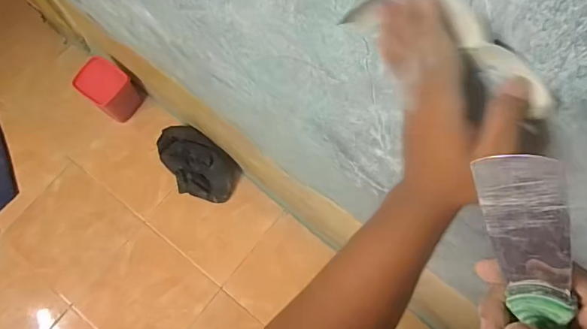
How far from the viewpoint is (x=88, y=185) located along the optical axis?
1.370 meters

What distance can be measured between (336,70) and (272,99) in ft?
0.741

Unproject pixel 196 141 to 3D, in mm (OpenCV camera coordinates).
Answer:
(-288, -68, 1362)

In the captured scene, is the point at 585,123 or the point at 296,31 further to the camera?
the point at 296,31

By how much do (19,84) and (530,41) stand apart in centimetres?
164.2

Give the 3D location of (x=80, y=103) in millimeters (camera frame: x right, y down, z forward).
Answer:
(-664, -192, 1439)

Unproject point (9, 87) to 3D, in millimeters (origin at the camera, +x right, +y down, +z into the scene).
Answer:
(-944, -256, 1531)

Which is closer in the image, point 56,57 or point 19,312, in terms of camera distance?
point 19,312

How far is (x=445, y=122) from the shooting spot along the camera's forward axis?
0.319 m

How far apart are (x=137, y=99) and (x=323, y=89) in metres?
1.036

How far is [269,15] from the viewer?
1.522 feet

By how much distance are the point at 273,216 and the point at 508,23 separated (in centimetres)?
111.3

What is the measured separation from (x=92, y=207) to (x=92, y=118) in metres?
0.280

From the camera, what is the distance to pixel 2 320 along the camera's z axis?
4.268 ft

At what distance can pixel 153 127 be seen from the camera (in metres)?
1.399

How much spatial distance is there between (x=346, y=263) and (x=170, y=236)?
108.9 cm

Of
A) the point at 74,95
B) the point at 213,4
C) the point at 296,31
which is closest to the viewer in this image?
the point at 296,31

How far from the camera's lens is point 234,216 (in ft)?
4.475

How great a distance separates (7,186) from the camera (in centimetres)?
139.2

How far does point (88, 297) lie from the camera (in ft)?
4.277

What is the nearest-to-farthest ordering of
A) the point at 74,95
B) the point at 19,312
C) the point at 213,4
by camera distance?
the point at 213,4 → the point at 19,312 → the point at 74,95

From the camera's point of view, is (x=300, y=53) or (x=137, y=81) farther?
(x=137, y=81)

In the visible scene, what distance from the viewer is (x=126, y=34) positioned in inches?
39.02
